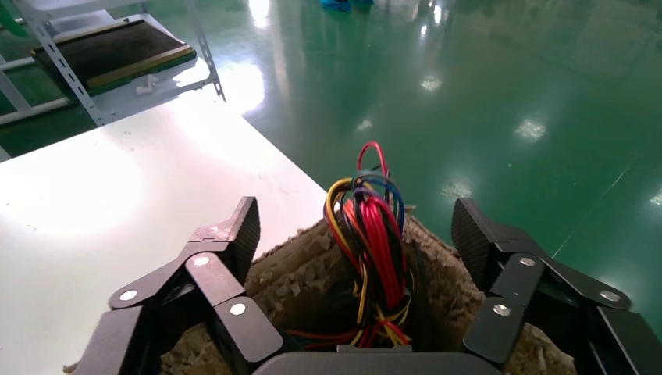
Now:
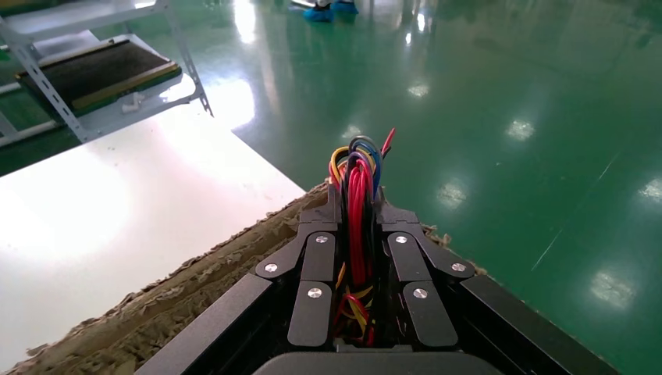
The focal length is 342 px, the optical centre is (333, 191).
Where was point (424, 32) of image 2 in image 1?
[440, 25]
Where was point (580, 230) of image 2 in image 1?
[587, 235]
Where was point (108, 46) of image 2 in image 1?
[123, 25]
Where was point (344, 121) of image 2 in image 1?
[356, 113]
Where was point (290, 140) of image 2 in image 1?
[300, 129]
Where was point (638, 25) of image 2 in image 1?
[659, 28]
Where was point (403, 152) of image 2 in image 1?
[413, 148]
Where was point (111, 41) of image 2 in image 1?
[126, 20]
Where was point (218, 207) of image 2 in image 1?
[232, 197]
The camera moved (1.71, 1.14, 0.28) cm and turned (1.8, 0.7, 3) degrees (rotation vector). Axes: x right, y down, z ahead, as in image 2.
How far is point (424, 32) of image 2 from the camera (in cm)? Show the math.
Match in image 1: (440, 25)
Lens distortion: small
With the camera's turn undone = (440, 25) rotated by (-1.8, -0.7, -3) degrees = (426, 34)
Shift in x = 426 - 424 = 2 px, too small to triangulate
Depth ≈ 287.6 cm
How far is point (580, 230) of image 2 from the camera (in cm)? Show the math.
Match in image 1: (587, 235)
Lens distortion: small
With the camera's turn undone = (587, 235) rotated by (-1.8, -0.7, -3) degrees = (584, 232)
Shift in x = 584 - 580 = 4 px, too small to triangulate
Depth ≈ 132.4 cm
